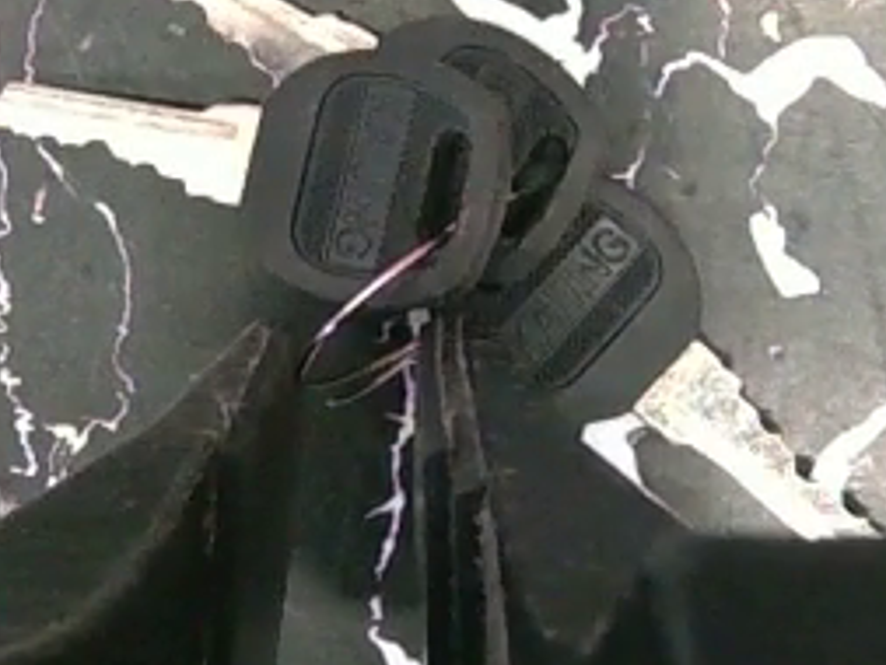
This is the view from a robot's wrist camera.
* **the black-headed key @ (383, 152) est. width:** 27 mm.
